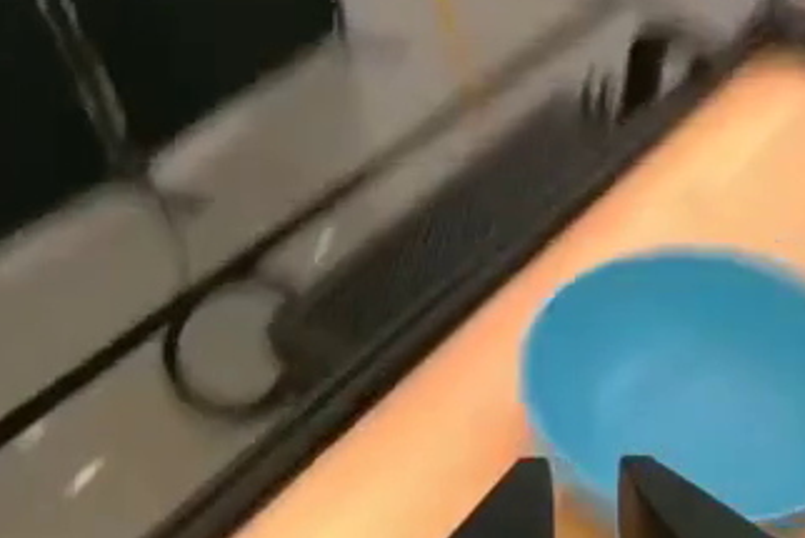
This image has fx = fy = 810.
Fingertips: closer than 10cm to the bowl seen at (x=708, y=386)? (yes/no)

No.

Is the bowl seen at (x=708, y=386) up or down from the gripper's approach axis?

Down.

